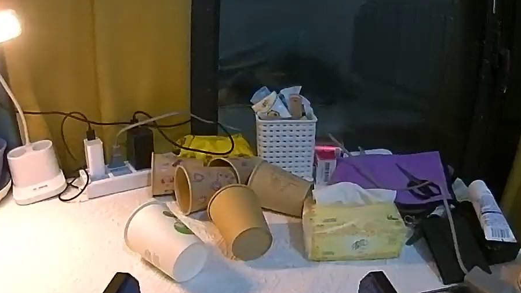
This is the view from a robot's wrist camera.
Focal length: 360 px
Input: Would the tissue box near (338,231) go between two walls 0.1 meters apart?
Output: yep
Input: Estimate the distance from the camera to the power strip. A rough figure will do. Tell me briefly.
Output: Maybe 0.58 meters.
Input: Depth comparison between the tissue box near (338,231) and the white basket: which is farther? Tell me briefly.
Output: The farther one is the white basket.
Input: I need the actual distance from the white basket near (283,142) to the power strip near (119,178), not the on-screen one. A rough figure will do. Tell me briefly.
Output: Around 0.29 meters.
